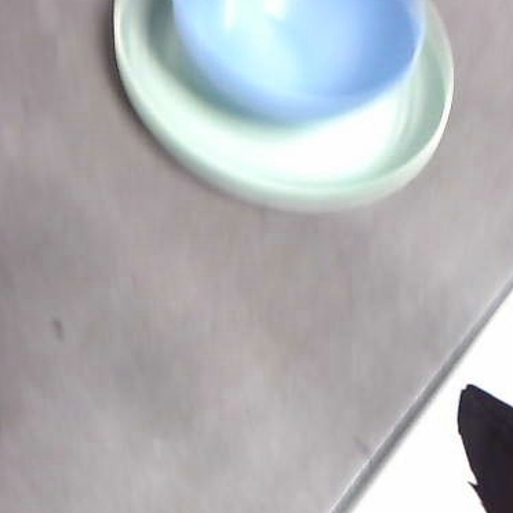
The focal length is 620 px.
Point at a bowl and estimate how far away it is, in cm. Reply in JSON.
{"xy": [301, 10], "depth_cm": 38.0}
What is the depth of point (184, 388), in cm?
29.9
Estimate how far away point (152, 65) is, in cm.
34.5
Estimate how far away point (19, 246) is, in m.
0.303
